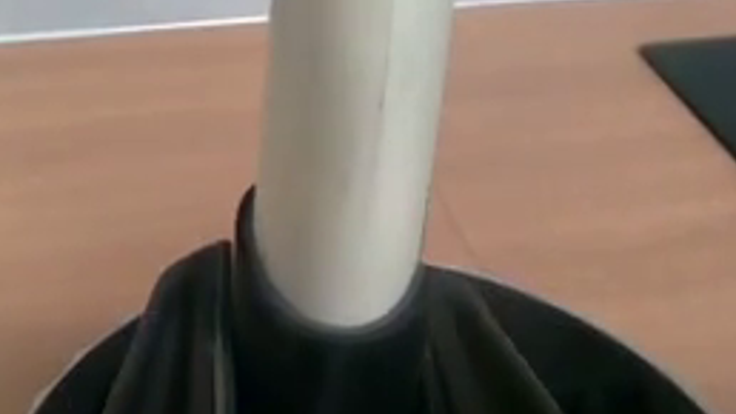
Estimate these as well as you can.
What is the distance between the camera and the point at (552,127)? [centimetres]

About 62.1 centimetres

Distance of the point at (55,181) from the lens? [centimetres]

About 49.4 centimetres

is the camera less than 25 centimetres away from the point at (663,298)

No

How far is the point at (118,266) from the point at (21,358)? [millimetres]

About 74 millimetres

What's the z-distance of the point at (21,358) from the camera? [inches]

About 15.6 inches

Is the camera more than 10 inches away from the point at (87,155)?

Yes

